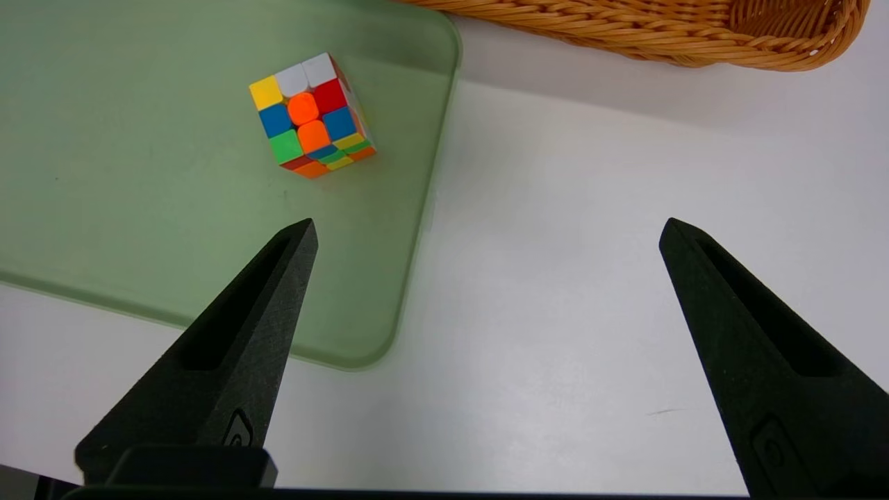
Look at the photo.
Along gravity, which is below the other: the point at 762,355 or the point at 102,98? point at 102,98
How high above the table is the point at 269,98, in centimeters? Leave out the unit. 6
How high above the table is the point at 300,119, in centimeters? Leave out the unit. 6
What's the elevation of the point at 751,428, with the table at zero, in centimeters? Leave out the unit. 25
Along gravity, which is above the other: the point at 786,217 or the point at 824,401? point at 824,401
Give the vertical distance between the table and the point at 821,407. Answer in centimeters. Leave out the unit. 26
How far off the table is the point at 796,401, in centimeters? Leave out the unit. 26
